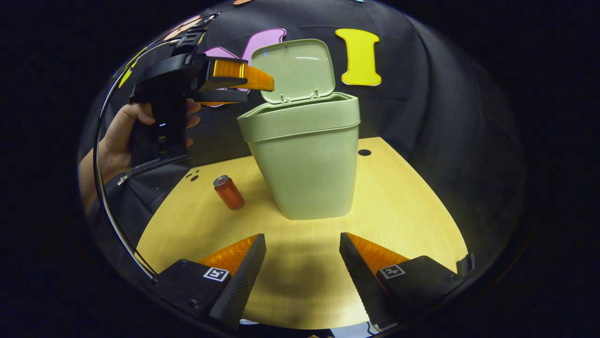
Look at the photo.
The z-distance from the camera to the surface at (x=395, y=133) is 57.7 centimeters.
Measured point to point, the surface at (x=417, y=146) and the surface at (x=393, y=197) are 47.9 centimeters apart.
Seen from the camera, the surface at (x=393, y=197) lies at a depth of 32.9 centimeters.
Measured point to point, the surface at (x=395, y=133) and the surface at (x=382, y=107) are 16.4 centimeters apart.
